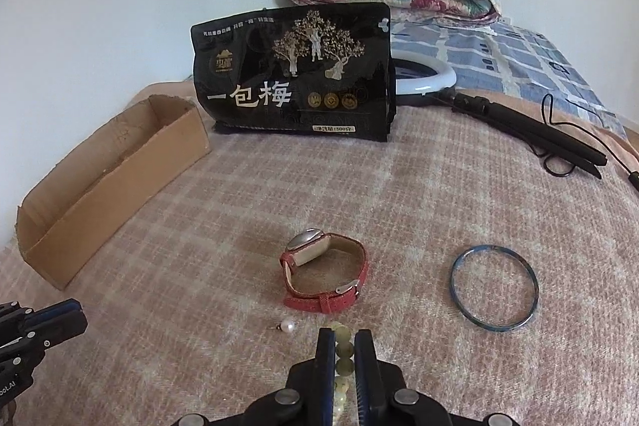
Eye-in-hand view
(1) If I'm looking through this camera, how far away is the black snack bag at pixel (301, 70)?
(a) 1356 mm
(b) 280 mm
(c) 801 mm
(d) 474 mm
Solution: b
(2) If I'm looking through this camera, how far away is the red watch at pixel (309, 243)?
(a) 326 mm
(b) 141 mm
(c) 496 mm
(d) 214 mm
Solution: d
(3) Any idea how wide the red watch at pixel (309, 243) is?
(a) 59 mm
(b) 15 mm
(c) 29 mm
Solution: a
